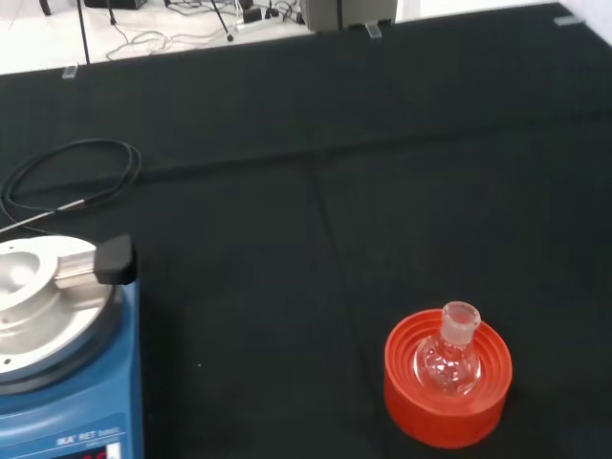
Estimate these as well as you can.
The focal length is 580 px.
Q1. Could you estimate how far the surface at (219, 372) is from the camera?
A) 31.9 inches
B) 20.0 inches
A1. B

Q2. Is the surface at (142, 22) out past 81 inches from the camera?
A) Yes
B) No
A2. A

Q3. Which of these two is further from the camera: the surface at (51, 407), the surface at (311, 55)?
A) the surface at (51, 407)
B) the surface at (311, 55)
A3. B

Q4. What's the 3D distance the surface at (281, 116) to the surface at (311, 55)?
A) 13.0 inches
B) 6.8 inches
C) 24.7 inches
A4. B

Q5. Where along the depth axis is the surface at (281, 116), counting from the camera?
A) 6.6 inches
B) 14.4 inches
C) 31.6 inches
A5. C

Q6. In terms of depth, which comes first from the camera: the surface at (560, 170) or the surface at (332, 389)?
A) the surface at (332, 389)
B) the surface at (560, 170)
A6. A

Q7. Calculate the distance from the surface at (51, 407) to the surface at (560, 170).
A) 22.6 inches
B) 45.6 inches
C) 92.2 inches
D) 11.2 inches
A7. A

